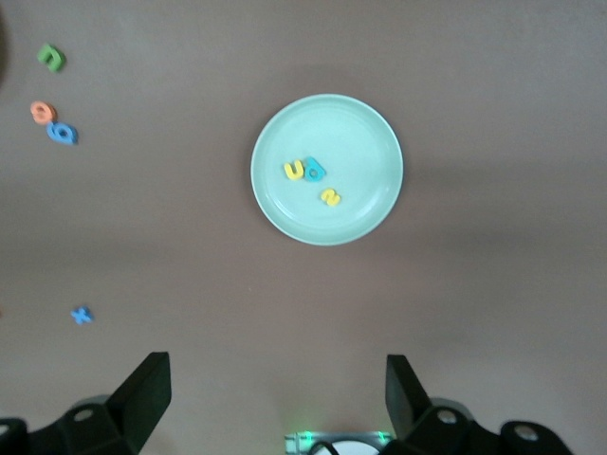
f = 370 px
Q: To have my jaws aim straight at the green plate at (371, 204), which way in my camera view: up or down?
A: up
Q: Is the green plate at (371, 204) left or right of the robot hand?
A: right
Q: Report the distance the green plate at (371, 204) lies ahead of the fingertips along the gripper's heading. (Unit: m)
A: 0.352 meters
